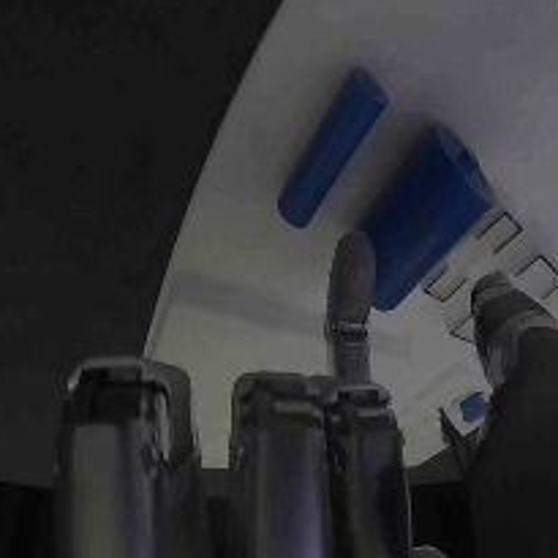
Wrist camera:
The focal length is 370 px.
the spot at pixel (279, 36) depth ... 11.0 centimeters
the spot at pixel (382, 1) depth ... 10.2 centimeters
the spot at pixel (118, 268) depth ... 17.0 centimeters
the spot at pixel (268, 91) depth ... 12.1 centimeters
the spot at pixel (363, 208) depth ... 15.5 centimeters
